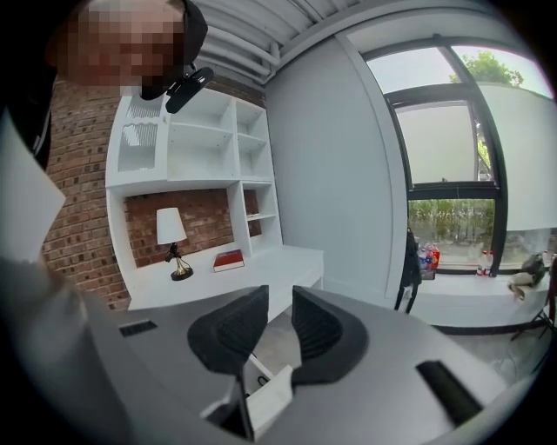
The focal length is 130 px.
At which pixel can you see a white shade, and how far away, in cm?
(171, 230), 54.2 cm

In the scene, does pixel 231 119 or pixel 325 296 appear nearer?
pixel 325 296

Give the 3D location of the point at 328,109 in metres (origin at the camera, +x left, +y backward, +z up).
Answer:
(-0.390, -0.842, 0.934)

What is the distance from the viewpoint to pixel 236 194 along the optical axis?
0.845 m

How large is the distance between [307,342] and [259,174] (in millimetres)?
1111

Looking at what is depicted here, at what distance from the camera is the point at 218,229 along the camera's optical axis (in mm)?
983

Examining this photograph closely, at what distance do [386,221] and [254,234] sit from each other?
1069mm

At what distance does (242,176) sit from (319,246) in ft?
2.794

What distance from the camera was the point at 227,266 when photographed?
681 mm

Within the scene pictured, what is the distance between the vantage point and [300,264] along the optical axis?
0.683 meters

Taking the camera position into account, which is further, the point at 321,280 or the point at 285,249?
the point at 285,249

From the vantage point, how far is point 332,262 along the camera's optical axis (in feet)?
3.491

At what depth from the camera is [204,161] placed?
82.5 centimetres

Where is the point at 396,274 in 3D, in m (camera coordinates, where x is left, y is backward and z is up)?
(-0.824, -0.721, -0.370)

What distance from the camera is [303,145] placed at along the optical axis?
1.067 meters

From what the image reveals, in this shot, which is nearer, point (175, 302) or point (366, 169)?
point (175, 302)

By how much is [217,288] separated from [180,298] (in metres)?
0.165

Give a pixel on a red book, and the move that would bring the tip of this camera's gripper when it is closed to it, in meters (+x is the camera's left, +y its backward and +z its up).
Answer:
(229, 258), offset (0.313, -0.661, -0.171)

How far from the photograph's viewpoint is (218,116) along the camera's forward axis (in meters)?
0.842
